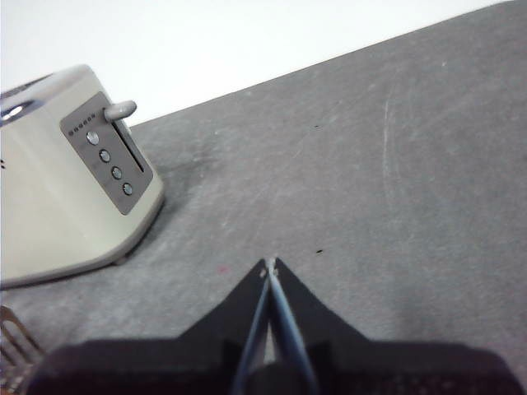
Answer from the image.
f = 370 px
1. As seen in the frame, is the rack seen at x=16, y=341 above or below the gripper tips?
below
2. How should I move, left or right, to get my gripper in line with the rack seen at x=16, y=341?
left
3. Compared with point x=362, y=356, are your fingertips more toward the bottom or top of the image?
top
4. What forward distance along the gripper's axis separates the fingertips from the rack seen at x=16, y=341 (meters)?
0.168
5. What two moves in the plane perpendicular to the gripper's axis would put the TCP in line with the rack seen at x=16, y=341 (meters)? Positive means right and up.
(-0.235, -0.178)
